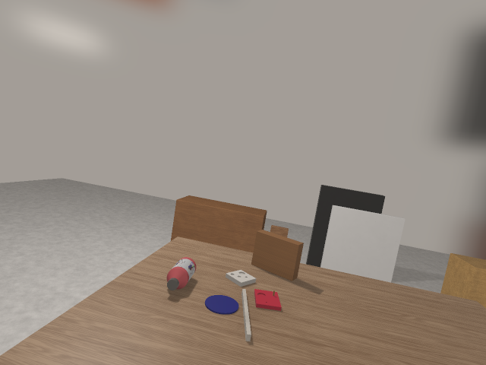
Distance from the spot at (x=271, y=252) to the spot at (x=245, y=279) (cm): 17 centimeters
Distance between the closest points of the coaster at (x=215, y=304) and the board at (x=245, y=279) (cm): 9 centimeters
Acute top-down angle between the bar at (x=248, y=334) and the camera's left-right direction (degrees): 87 degrees
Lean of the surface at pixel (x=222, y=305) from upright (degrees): 90 degrees
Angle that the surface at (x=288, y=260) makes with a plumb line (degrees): 0 degrees
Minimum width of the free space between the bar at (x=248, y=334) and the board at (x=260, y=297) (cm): 3 centimeters
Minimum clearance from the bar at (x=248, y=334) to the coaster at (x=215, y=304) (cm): 1 centimeter
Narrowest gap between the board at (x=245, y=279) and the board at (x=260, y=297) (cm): 5 centimeters
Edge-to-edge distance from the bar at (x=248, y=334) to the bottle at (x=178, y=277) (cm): 16 centimeters
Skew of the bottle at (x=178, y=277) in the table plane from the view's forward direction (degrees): 5 degrees
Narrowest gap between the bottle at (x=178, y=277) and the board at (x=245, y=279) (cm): 11 centimeters
